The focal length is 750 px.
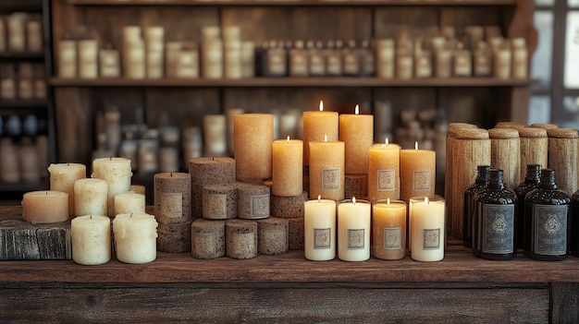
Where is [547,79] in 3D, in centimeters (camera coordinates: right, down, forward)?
(127, -40, 369)

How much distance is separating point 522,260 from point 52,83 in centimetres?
235

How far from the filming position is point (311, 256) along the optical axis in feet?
4.85

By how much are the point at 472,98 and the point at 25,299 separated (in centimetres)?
252

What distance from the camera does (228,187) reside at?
5.00ft

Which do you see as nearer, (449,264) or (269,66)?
(449,264)

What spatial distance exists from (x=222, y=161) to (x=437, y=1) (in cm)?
197

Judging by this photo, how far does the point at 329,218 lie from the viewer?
1470 mm

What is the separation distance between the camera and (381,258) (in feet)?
4.85

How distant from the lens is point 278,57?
325 cm

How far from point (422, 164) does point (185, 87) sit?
2112 mm

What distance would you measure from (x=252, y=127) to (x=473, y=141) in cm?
47

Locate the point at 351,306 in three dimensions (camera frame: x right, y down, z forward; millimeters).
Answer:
(121, 279, 1448)

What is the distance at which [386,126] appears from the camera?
3408 millimetres

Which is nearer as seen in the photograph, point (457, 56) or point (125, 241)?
point (125, 241)

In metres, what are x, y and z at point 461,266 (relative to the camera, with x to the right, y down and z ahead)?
(0.33, 0.20, 1.44)

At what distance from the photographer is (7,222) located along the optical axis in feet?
5.13

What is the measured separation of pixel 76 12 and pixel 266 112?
0.96 m

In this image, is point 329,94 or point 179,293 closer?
point 179,293

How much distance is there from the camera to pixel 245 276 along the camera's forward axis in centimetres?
142

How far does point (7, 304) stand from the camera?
1448 millimetres
